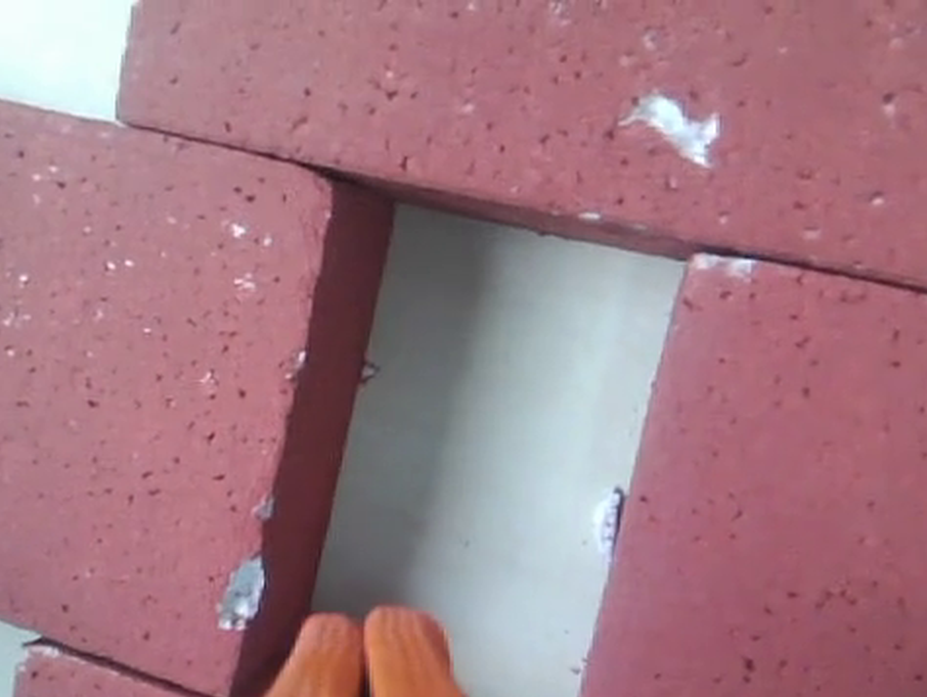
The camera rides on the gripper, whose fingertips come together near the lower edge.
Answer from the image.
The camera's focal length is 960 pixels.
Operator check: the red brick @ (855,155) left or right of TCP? right
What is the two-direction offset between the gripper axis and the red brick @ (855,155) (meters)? 0.088 to the right and 0.057 up
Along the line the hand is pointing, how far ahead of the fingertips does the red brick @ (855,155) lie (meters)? 0.078
